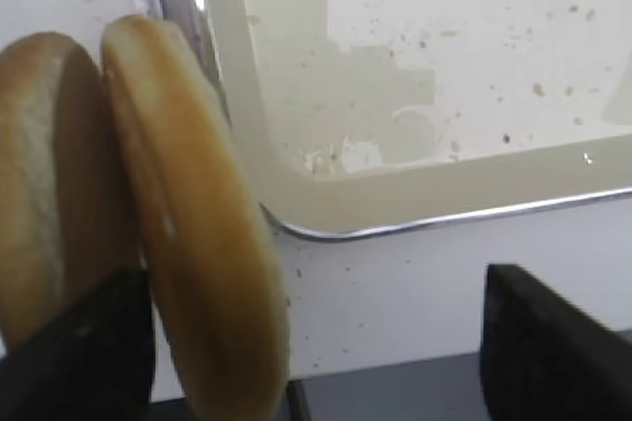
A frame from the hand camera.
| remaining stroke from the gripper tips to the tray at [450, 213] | 71 millimeters |
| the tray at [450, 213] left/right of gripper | Right |
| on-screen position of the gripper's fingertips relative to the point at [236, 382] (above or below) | Above |
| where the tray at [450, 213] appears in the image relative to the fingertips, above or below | Above |
